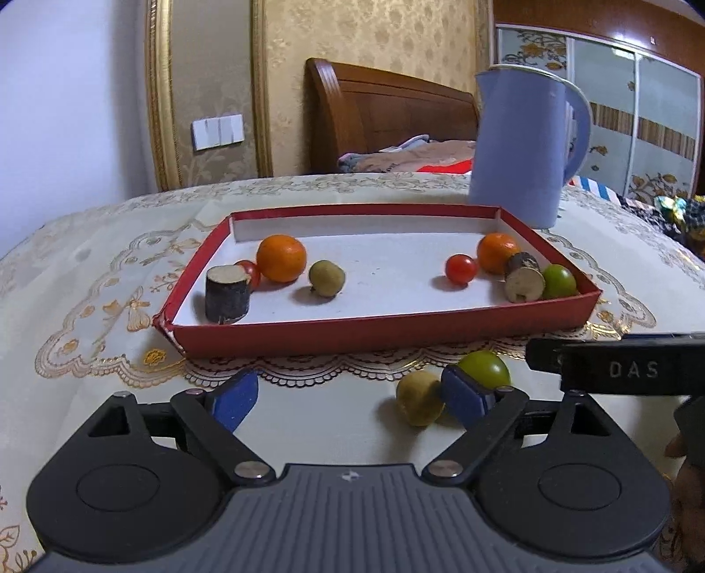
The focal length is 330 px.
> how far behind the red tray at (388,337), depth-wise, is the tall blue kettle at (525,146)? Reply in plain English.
6.8 inches farther.
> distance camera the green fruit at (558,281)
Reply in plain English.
9.2 inches or so.
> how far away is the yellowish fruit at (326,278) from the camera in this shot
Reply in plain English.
About 9.8 inches from the camera.
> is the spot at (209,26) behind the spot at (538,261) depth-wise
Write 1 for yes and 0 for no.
1
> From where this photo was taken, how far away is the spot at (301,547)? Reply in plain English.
The camera is 1.6 inches from the spot at (301,547).
